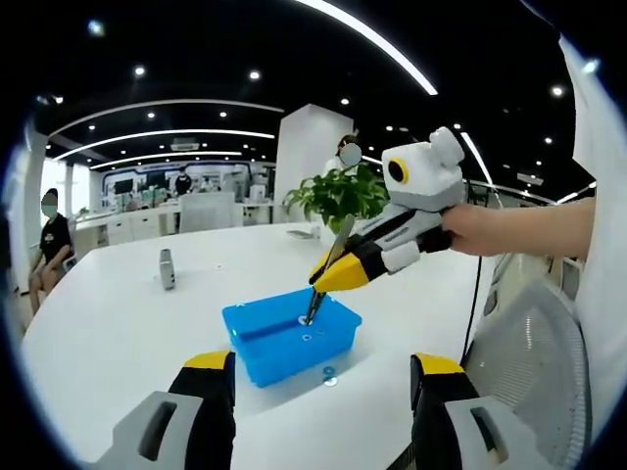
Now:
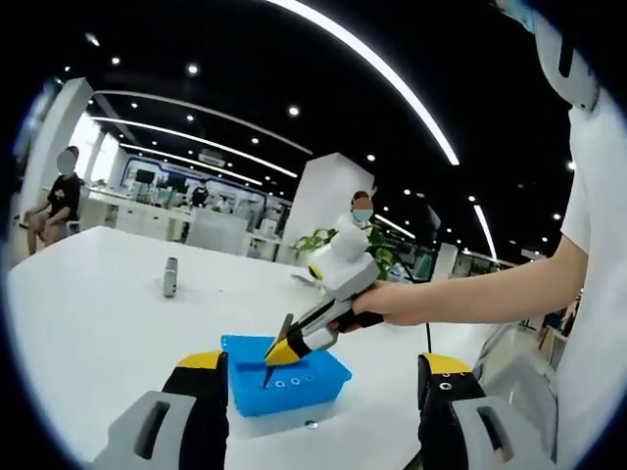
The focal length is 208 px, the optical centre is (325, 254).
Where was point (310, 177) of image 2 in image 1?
[287, 134]
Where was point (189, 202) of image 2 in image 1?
[174, 193]
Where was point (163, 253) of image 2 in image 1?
[157, 249]
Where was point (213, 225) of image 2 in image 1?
[202, 207]
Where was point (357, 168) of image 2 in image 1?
[333, 115]
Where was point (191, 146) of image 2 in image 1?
[161, 140]
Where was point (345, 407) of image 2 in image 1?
[363, 354]
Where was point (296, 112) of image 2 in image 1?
[257, 75]
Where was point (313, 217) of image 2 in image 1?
[299, 170]
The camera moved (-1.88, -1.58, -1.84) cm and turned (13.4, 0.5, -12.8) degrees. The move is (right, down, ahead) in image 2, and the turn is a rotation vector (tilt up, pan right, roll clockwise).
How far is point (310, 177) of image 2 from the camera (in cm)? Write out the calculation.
Match in image 1: (287, 134)
Lens distortion: too large to triangulate
Estimated depth ≈ 327.9 cm
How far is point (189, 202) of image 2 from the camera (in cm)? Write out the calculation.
Match in image 1: (174, 193)
Lens distortion: too large to triangulate
Estimated depth ≈ 396.4 cm
